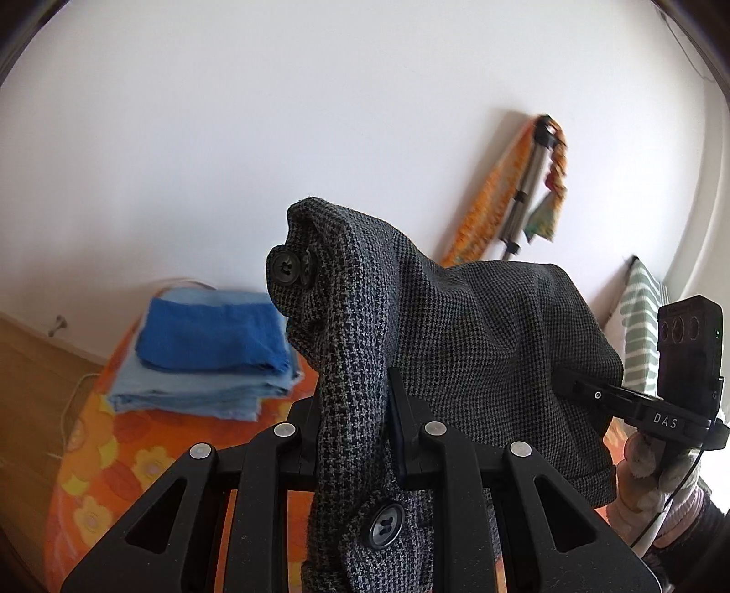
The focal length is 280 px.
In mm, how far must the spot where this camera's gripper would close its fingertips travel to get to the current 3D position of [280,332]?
270

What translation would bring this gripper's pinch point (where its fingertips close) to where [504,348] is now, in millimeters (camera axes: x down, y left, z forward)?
(-6, -87, 21)

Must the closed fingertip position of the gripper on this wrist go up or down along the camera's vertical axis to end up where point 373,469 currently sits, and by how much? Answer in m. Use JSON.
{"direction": "down", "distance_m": 0.020}

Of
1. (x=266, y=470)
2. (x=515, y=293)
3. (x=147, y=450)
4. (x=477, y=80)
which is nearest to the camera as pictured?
(x=266, y=470)

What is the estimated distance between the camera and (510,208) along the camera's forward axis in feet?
1.443

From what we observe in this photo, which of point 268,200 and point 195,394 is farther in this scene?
point 268,200

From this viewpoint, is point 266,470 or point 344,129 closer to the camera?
point 266,470

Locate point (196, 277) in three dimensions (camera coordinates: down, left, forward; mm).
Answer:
(-48, 329, 488)

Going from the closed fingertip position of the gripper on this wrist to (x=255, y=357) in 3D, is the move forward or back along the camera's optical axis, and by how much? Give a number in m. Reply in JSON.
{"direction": "forward", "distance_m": 0.182}

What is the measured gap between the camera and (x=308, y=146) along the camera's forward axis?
0.393 m

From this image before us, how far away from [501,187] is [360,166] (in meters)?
0.260

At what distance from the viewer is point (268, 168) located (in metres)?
0.404

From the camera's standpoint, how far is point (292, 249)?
0.128 metres

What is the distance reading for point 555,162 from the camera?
0.372m

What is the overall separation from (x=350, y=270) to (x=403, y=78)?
1.396 ft

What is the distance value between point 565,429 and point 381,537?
0.142m

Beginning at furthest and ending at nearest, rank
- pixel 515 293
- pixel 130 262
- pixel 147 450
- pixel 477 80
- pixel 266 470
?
pixel 130 262
pixel 477 80
pixel 147 450
pixel 515 293
pixel 266 470

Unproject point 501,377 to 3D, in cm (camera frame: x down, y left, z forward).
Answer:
(4.5, -8.2, 14.3)

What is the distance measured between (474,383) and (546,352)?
2.73 inches

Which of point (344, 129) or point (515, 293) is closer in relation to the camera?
point (515, 293)

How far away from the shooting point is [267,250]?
48.3cm

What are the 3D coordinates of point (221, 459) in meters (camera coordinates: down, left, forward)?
(0.049, 0.043, 0.068)

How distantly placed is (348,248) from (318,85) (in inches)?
15.52

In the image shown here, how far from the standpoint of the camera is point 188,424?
27.3 cm

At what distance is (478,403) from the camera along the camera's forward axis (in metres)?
0.132

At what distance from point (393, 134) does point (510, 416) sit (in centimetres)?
43.0

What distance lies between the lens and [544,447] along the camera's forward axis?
0.406 ft
